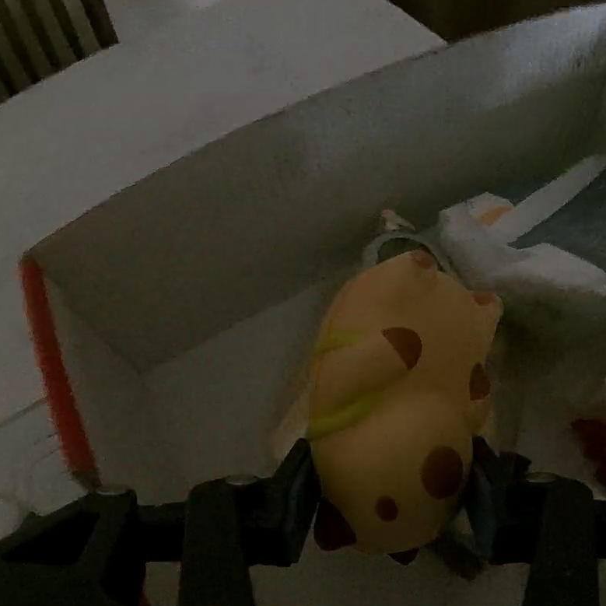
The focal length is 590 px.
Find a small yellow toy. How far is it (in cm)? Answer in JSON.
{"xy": [397, 372], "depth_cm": 13.2}
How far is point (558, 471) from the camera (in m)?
0.24
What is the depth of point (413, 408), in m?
0.13
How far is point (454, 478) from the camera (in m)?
0.13
